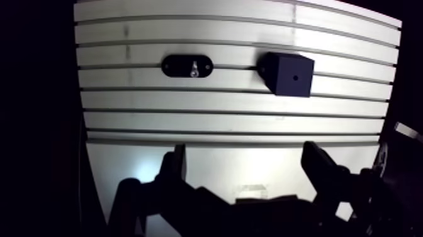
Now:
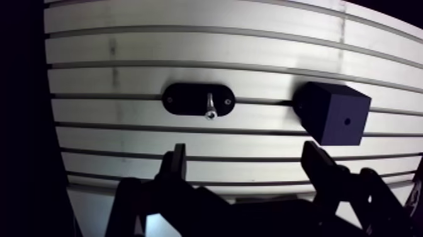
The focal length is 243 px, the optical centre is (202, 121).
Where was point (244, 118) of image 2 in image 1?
[220, 80]
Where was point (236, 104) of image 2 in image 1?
[214, 69]
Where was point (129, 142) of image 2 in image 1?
[137, 100]
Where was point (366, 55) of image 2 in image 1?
[316, 32]
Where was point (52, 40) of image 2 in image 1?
[80, 27]
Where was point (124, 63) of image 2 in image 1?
[134, 42]
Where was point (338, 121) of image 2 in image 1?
[288, 77]
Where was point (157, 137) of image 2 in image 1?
[157, 95]
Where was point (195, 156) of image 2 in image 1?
[185, 109]
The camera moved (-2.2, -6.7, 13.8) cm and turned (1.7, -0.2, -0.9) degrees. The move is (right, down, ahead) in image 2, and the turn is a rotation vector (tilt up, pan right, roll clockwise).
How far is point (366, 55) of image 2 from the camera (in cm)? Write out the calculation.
Same point in image 1: (316, 32)
Lens distortion: too large to triangulate
Estimated depth ≈ 32.5 cm
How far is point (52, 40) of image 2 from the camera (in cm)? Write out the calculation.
Same point in image 1: (80, 27)
Lens distortion: too large to triangulate
Estimated depth ≈ 31.2 cm
